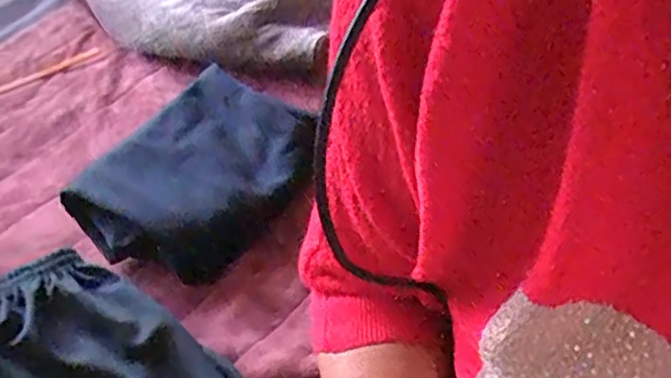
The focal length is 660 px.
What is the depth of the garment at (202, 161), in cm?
84.9
